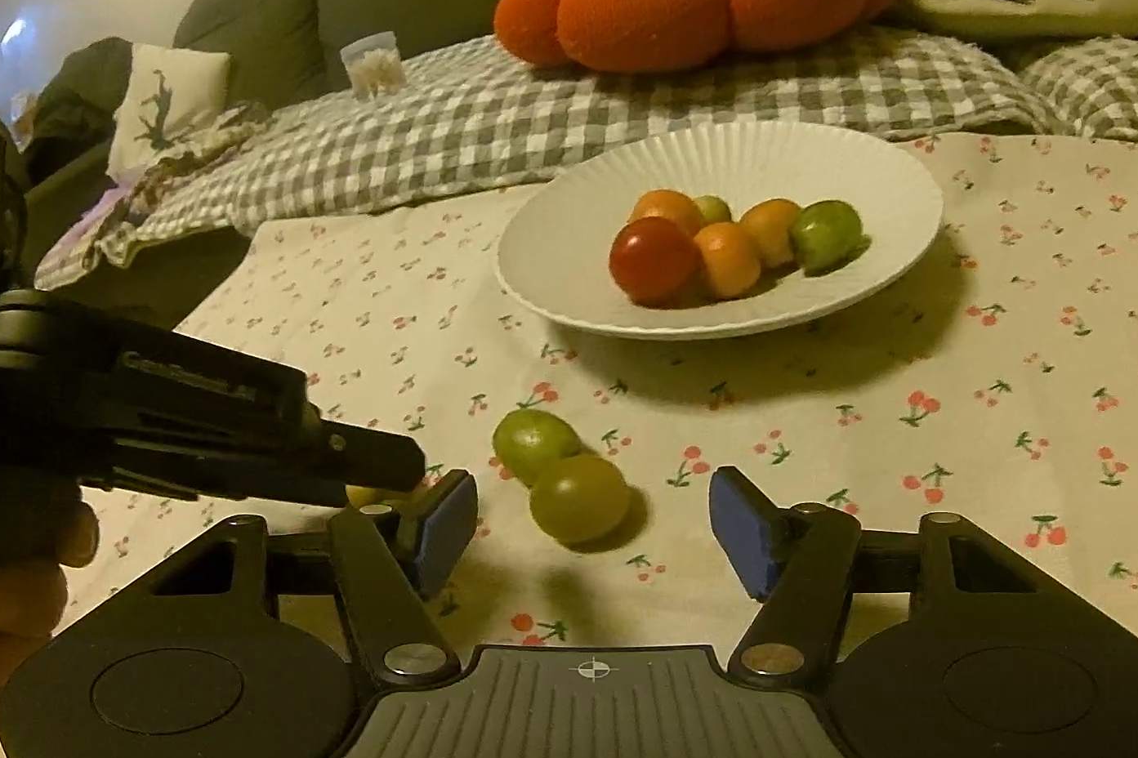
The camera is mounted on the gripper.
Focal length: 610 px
Q1. To stack the orange fruit located at <733, 265> on top of the green fruit located at <528, 439>, which way across the picture must the orange fruit located at <733, 265> be moved, right or left?
A1. left

Q2. Rotate the picture so its right edge becomes the top. Is the green fruit located at <528, 439> now below or above the orange fruit located at <733, 265>?
A2. below

